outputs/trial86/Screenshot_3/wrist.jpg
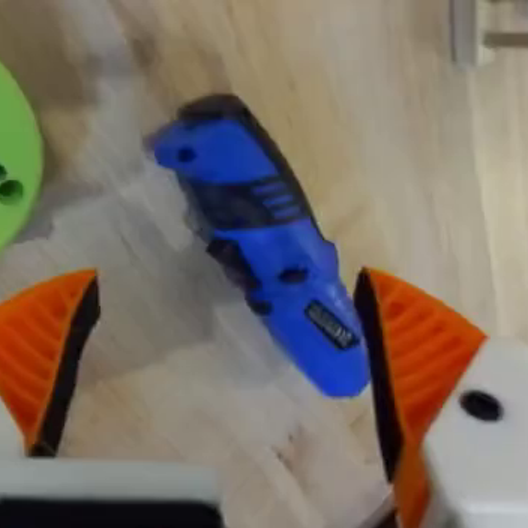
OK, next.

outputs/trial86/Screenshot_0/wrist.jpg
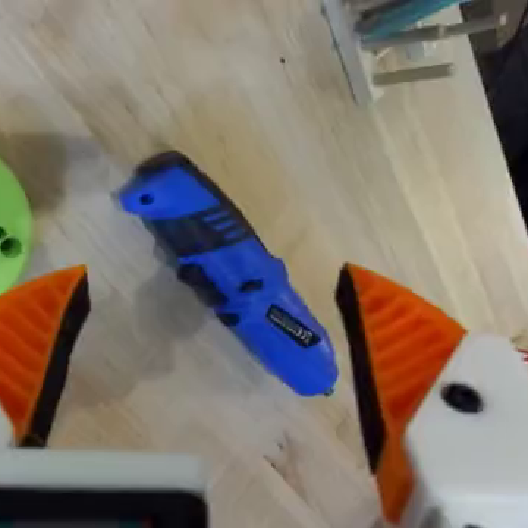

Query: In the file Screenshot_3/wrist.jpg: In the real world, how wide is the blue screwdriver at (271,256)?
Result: Best guess: 0.046 meters.
